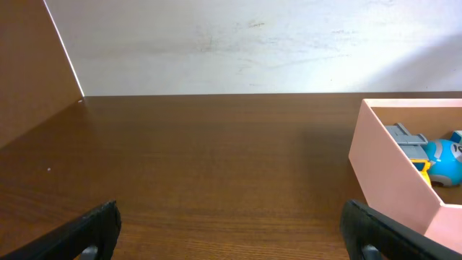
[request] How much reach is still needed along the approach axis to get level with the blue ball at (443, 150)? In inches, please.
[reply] ~7.0in
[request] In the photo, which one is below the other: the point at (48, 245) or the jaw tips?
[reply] the point at (48, 245)
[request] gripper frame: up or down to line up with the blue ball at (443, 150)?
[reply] down
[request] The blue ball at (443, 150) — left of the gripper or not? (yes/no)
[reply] no
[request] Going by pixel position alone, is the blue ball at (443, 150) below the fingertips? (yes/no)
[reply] no
